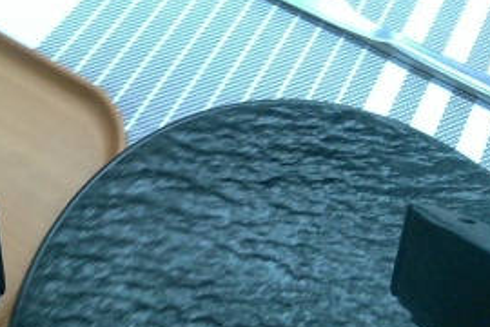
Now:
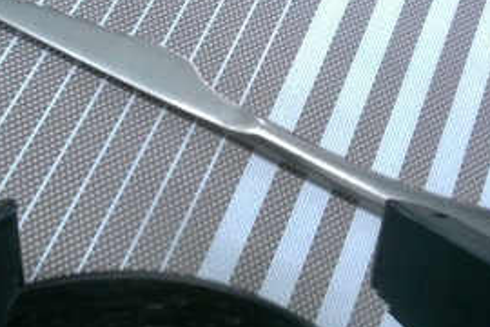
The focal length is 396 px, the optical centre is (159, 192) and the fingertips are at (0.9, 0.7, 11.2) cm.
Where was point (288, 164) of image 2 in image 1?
[419, 67]
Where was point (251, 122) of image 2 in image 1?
[389, 36]
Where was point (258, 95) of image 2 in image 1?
[393, 18]
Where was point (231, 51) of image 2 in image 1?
out of view
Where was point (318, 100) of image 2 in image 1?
[441, 24]
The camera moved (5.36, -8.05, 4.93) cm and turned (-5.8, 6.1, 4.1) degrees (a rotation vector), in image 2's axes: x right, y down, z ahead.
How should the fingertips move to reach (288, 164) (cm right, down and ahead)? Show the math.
In image 1: (419, 67)
Lens distortion: small
Corrected for the turn = (419, 67) rotated by (5.8, -6.1, -4.1) degrees = (361, 14)
Disparity in y = 14 - 164 = -150 px
Pixels from centre = 14 - 192 = -178 px
Depth = (focal length · move down - pixels from centre · move ahead) / disparity = (396 · (-8.05) - (-178) · 4.93) / (-150) = (-3187.8 - (-877.54)) / (-150) = -2310.26 / (-150) = 15.4 cm
Right of the camera = (x - centre x) · depth / focal length = (288 - 159) · 15.4 / 396 = 5.0 cm
Down from the camera = (y - centre y) · depth / focal length = (164 - 192) · 15.4 / 396 = -1.1 cm
From the fingertips = (right, down, depth) - fingertips = (5.0, -1.1, 15.4) - (0.9, 0.7, 11.2) = (4.1, -1.8, 4.2) cm
Between the fingers? no
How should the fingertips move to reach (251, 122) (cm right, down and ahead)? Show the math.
In image 1: (389, 36)
Lens distortion: small
Corrected for the turn = (389, 36) rotated by (5.8, -6.1, -4.1) degrees = (332, -17)
Disparity in y = -17 - 122 = -139 px
Pixels from centre = -17 - 192 = -209 px
Depth = (focal length · move down - pixels from centre · move ahead) / disparity = (396 · (-8.05) - (-209) · 4.93) / (-139) = (-3187.8 - (-1030.37)) / (-139) = -2157.43 / (-139) = 15.5 cm
Right of the camera = (x - centre x) · depth / focal length = (251 - 159) · 15.5 / 396 = 3.6 cm
Down from the camera = (y - centre y) · depth / focal length = (122 - 192) · 15.5 / 396 = -2.7 cm
From the fingertips = (right, down, depth) - fingertips = (3.6, -2.7, 15.5) - (0.9, 0.7, 11.2) = (2.7, -3.4, 4.3) cm
Between the fingers? no
